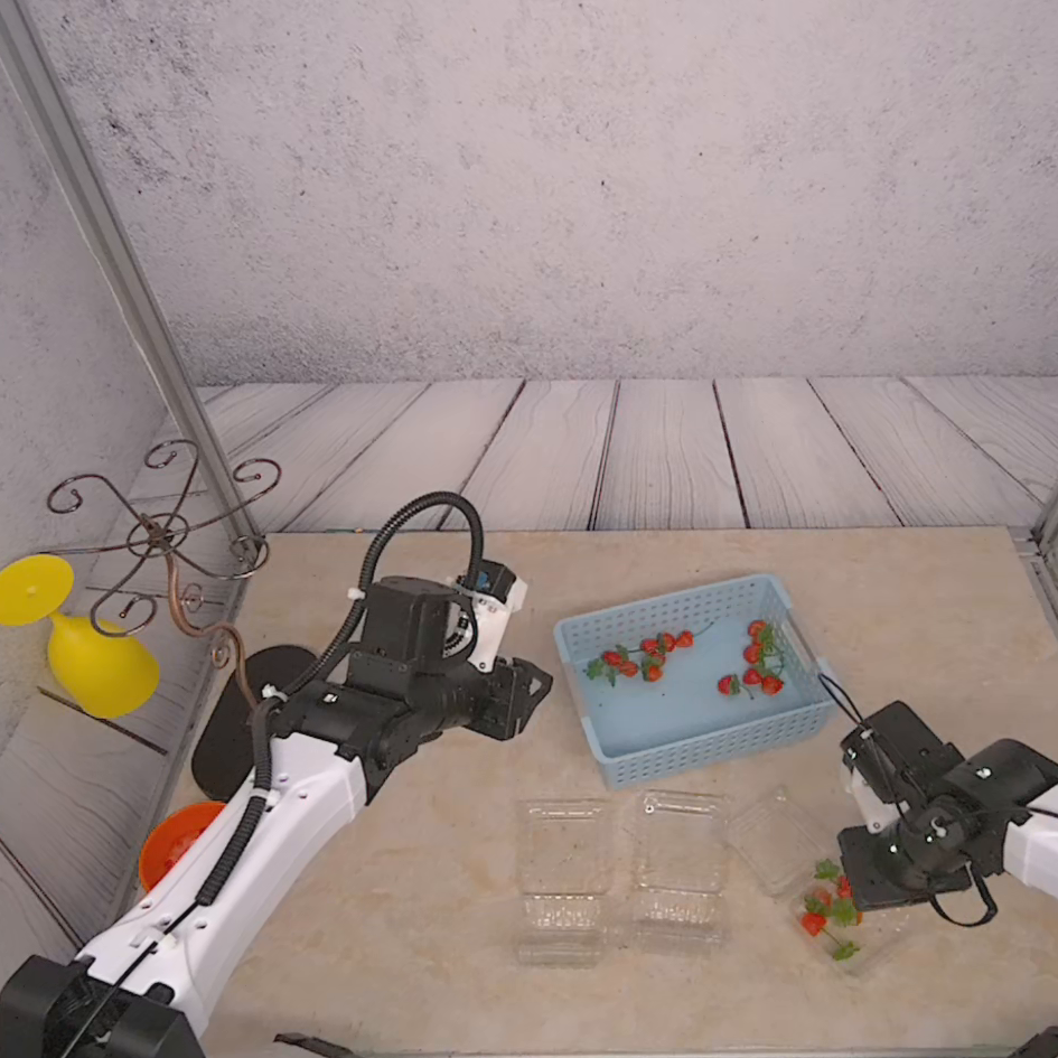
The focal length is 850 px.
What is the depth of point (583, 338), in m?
1.043
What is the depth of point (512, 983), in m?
0.834
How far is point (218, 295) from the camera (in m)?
0.990
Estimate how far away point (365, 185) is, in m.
0.898
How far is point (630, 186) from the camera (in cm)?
89.9
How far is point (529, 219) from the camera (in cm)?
92.8
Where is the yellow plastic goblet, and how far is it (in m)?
(101, 668), 0.789 m
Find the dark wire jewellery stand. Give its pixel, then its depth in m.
(165, 529), 0.802 m
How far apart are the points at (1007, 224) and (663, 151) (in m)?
0.389
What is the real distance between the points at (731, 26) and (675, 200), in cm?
16.7
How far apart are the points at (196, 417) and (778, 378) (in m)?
0.749
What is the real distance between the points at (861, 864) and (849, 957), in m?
0.169
